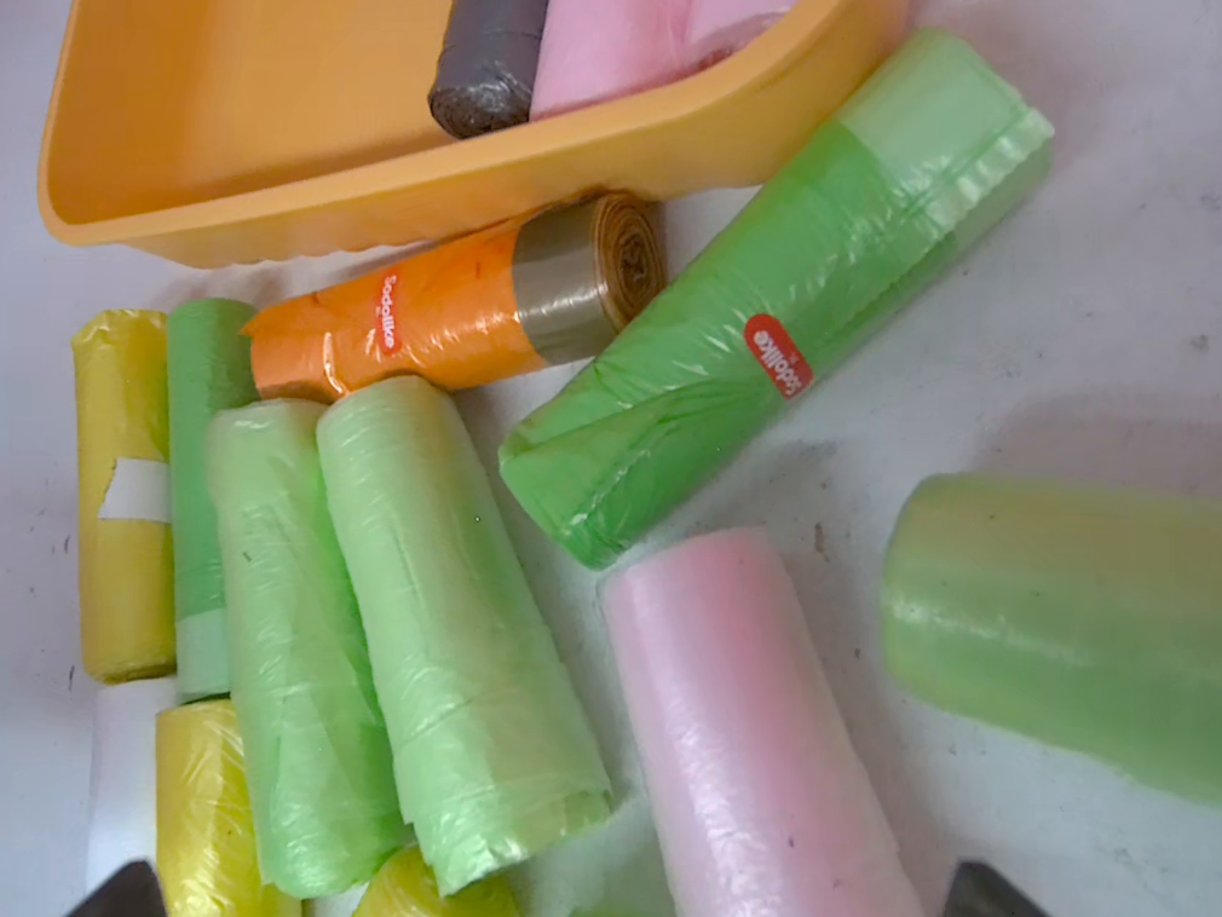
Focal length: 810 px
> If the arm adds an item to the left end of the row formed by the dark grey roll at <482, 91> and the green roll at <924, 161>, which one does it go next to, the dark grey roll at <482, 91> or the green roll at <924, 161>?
the dark grey roll
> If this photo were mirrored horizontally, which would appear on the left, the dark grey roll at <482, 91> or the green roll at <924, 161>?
the green roll
